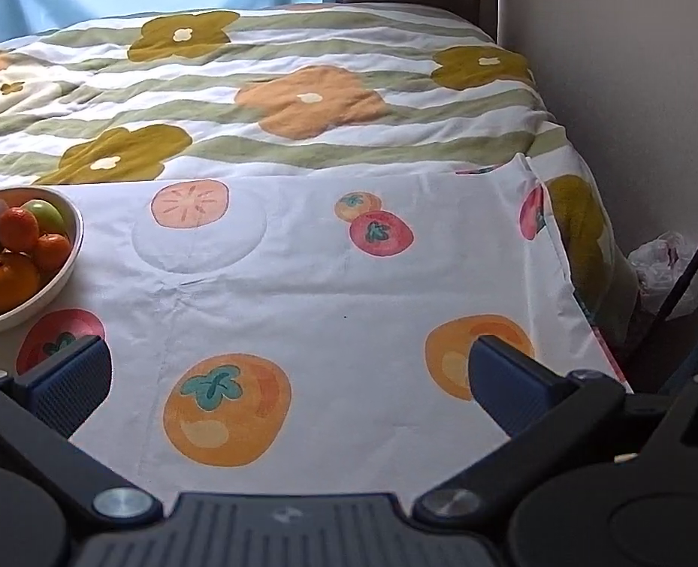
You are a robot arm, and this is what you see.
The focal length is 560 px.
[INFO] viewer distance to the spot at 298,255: 0.51 meters
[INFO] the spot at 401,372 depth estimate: 0.42 meters
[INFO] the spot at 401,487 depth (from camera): 0.36 meters
